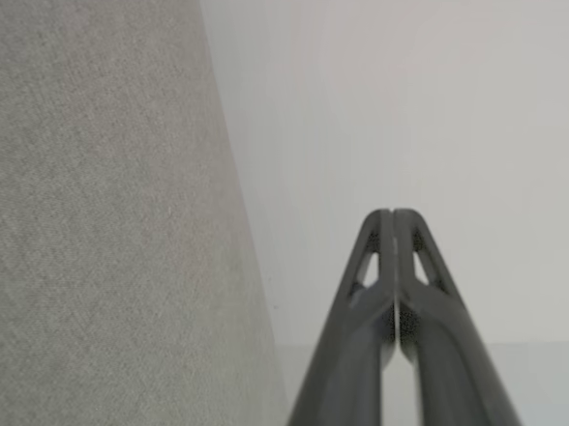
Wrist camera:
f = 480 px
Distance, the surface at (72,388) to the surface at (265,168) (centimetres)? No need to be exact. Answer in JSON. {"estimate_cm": 49}
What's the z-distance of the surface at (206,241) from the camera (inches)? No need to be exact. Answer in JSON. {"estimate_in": 13}
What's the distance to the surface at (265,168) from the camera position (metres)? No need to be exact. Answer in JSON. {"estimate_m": 0.69}
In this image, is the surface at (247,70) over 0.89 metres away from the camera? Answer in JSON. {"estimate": false}
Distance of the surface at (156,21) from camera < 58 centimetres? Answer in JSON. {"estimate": true}
